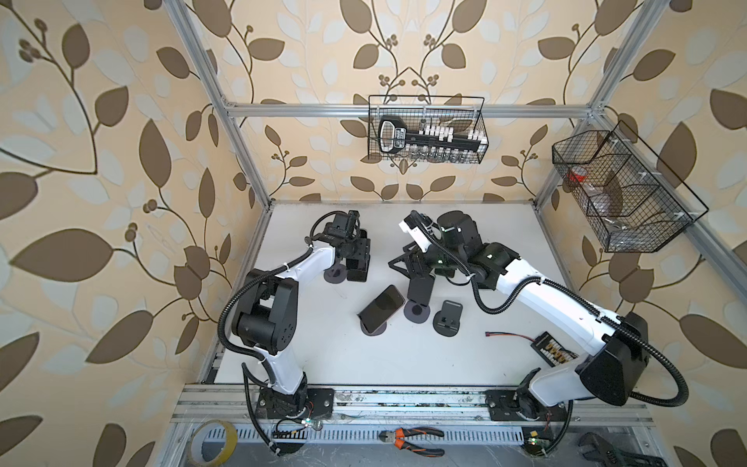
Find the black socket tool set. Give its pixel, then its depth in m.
(440, 141), 0.839 m
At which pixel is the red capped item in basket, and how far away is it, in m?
(579, 174), 0.894 m
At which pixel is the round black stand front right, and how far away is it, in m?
(446, 321), 0.843 m
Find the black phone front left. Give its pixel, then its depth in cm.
(374, 315), 85.2 cm
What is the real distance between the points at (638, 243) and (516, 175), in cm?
55.7
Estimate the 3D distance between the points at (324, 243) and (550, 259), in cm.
85.2
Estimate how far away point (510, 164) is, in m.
1.13
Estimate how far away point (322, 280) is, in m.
1.00
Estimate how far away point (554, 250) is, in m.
1.13
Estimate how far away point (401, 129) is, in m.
0.84
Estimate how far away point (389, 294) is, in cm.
82.9
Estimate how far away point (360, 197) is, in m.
1.24
